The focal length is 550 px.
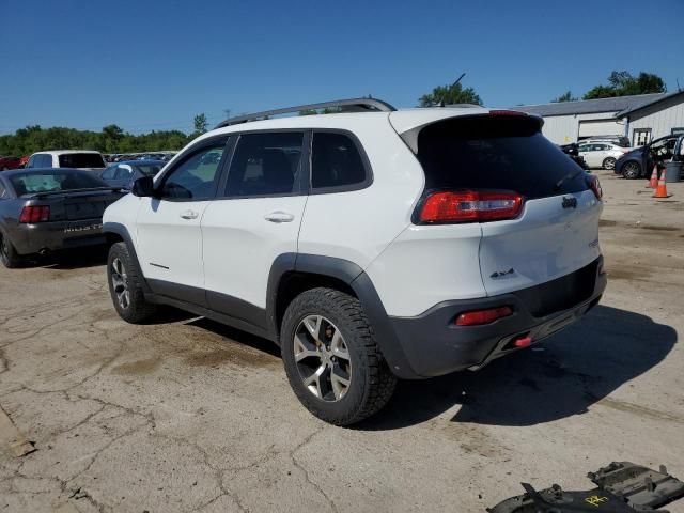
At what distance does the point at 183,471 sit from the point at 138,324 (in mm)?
2754

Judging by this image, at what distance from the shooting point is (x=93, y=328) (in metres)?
5.26

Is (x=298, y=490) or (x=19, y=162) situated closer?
(x=298, y=490)

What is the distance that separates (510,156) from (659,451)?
1753 millimetres

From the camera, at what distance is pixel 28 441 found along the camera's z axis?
3213 millimetres

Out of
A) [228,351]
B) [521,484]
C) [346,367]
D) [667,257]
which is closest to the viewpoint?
[521,484]

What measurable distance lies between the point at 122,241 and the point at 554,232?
13.1ft

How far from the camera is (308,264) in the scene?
124 inches

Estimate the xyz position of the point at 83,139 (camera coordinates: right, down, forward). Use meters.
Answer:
(-35.89, -16.27, 76.25)

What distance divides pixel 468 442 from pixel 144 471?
176 cm

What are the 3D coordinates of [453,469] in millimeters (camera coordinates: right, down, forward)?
(574, 1095, 2816)

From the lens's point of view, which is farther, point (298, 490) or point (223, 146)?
point (223, 146)

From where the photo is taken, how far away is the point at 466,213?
2.65 m

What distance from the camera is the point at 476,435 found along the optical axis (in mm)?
3139

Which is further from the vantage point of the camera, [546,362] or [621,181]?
[621,181]

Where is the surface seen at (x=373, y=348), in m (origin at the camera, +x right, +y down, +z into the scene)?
(0.17, 0.50, 2.97)

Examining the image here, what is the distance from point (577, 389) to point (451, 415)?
93 centimetres

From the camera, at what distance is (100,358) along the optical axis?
14.7 feet

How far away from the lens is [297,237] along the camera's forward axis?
324 cm

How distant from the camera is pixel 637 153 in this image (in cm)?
2314

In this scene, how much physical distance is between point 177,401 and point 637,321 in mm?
3985

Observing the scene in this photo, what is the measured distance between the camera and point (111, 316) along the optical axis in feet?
18.5

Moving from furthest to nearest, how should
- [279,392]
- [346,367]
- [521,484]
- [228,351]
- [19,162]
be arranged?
[19,162] → [228,351] → [279,392] → [346,367] → [521,484]
